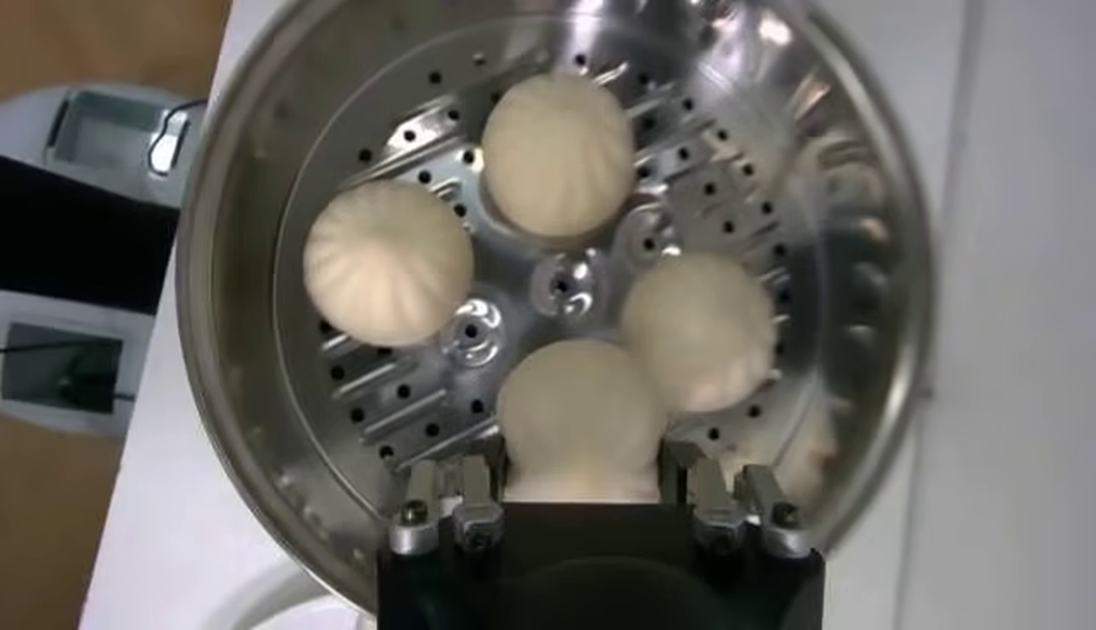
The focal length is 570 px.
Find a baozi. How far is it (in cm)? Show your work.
Location: (697, 331)
Edge pixels: (657, 262), (749, 396)
Size in pixels = √((749 - 657)² + (396 - 262)²) = 163 px
True size ≈ 7.6 cm
Distance = focal length · true size / size in pixels = 570 · 7.6 / 163 = 26.6 cm
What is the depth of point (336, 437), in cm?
27.0
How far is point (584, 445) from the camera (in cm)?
21.6
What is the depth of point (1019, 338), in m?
0.46
